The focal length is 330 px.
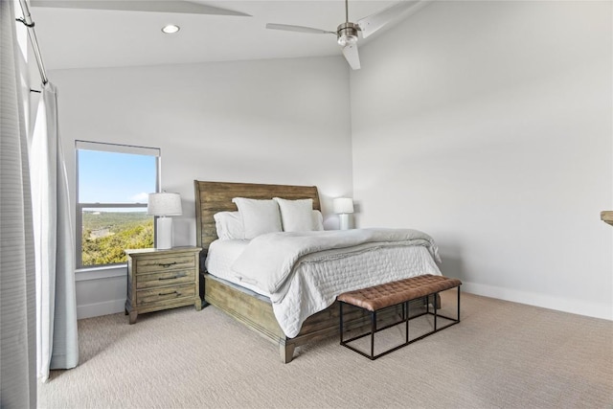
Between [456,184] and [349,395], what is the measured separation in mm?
3193

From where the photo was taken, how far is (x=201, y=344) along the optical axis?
263cm

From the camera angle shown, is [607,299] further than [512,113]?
No

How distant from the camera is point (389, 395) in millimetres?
1875

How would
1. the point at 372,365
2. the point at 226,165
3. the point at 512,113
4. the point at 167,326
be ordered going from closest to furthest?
the point at 372,365
the point at 167,326
the point at 512,113
the point at 226,165

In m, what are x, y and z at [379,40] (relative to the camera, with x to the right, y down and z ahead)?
(1.17, -2.61, 5.27)

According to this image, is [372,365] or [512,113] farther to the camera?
[512,113]

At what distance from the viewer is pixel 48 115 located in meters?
2.14

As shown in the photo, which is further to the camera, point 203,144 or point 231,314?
point 203,144

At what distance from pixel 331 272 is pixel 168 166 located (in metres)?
2.48

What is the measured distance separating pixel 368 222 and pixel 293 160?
1605mm

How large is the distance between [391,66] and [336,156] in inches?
63.3

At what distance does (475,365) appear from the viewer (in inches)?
86.5

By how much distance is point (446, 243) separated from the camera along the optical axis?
4.35 m

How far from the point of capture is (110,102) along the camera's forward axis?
353cm

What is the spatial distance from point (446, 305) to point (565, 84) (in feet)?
8.39

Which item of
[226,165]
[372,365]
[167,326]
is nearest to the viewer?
[372,365]

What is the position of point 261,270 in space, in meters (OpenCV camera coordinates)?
(-0.34, 0.50, 2.49)

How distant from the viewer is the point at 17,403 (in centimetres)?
80

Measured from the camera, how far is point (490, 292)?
3.91 meters

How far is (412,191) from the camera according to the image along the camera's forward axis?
15.7 ft

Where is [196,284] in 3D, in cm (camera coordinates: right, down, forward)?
(-116, 85, 352)

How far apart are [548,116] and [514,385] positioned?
9.23ft
